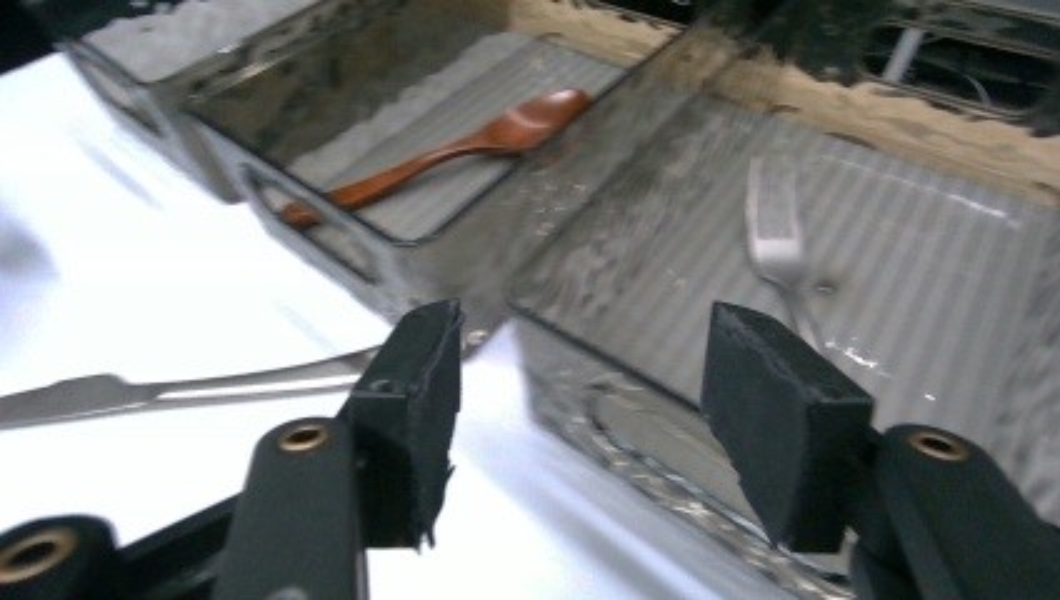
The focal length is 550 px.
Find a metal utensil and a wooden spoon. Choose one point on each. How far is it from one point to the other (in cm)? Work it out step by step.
Metal utensil: at (773, 231), depth ≈ 26.7 cm
Wooden spoon: at (513, 133), depth ≈ 30.7 cm
Difference in the image plane ≈ 14.2 cm
Depth difference = 30.7 - 26.7 = 4.0 cm
Total distance = √(difference in the image plane² + depth difference²) = √(14.2² + 4.0²) = 14.8 cm
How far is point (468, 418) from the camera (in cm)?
21.8
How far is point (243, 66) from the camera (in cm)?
27.3
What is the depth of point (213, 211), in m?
0.310
